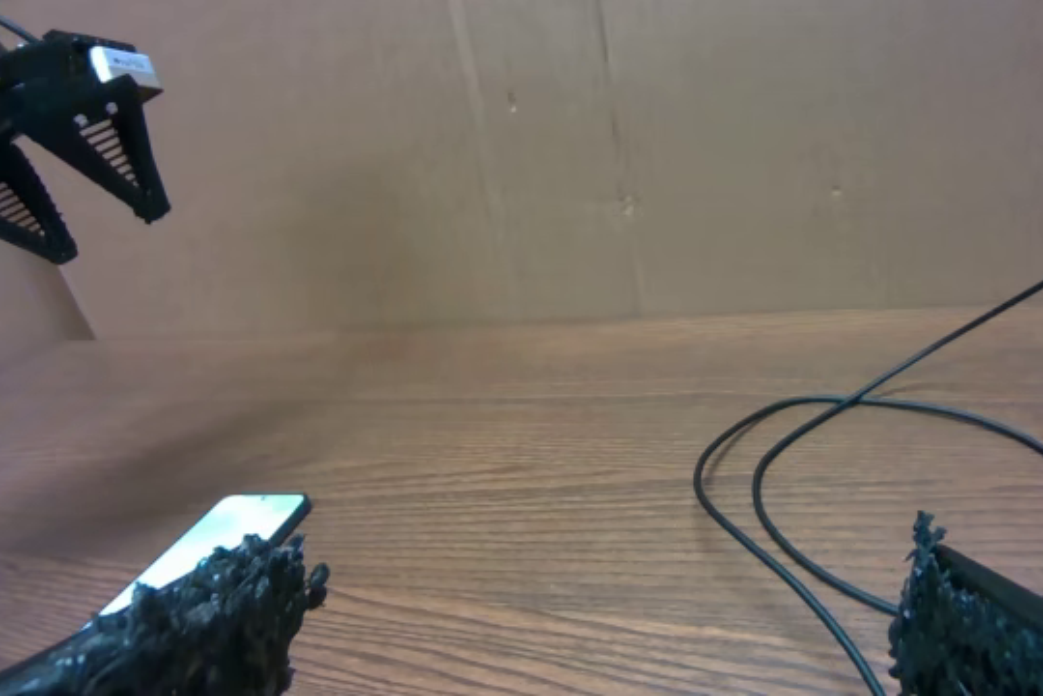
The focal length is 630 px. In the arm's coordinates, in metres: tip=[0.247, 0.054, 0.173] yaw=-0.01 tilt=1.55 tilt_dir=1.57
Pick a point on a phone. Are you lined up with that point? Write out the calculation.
Phone: at (267, 515)
Spot straight below the gripper: below the image
Error right in the image: about -0.265 m
Error up in the image: about 0.258 m
Image right, in the arm's axes = (cos(yaw), sin(yaw)) = (cos(-0.01), sin(-0.01)) = (1.000, -0.010)
Image up, in the arm's axes = (-sin(yaw), cos(yaw)) = (0.010, 1.000)
Move = error right * image right + error up * image up = -0.265 * (1.000, -0.010) + 0.258 * (0.010, 1.000) = (-0.262, 0.261) m
Goal = tip + move = (0.247, 0.054) + (-0.262, 0.261) = (-0.015, 0.315) m
Distance to move = sqrt((-0.262)^2 + 0.261^2) = 0.370 m
Lined up (within 0.02 m)? 0.370 >= 0.02, so no
